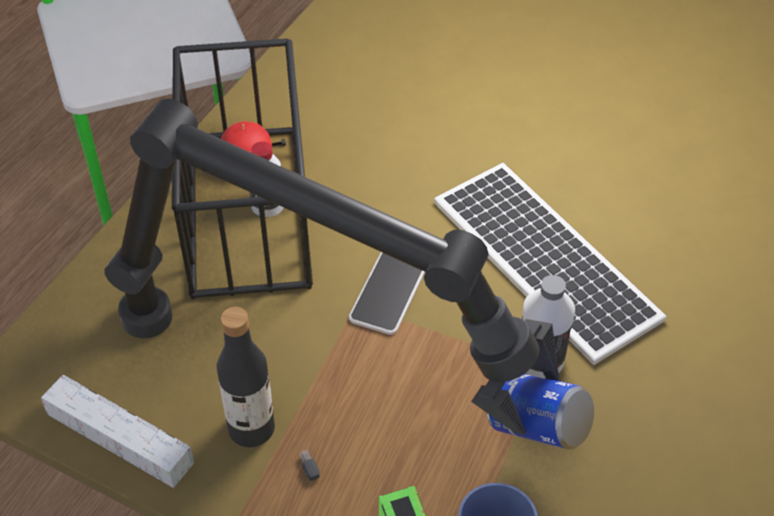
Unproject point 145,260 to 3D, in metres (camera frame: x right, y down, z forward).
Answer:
(-0.305, 0.004, 1.492)

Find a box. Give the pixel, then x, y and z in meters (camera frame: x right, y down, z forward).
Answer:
[118, 430], at (-0.331, 0.214, 1.458)

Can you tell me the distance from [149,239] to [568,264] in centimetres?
58.9

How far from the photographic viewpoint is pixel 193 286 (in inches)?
64.04

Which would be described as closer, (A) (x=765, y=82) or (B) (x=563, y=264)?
(B) (x=563, y=264)

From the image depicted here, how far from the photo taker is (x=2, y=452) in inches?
100.96

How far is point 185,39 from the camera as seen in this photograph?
2.755m

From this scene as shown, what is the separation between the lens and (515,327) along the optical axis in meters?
1.304

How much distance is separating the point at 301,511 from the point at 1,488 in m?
1.308

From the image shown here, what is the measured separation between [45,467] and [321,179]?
44.71 inches

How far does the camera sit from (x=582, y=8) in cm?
206.4

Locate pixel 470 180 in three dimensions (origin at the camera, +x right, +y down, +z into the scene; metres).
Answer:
(0.126, -0.117, 1.774)

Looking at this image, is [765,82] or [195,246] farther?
[765,82]

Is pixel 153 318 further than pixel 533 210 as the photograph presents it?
No

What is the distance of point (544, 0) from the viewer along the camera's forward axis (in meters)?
2.079

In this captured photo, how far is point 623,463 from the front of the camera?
1476 mm

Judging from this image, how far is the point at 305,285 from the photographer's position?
1645mm

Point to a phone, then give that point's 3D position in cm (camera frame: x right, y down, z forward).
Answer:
[386, 295], at (-0.1, 5.2, 163.7)

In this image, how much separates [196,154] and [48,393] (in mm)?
419
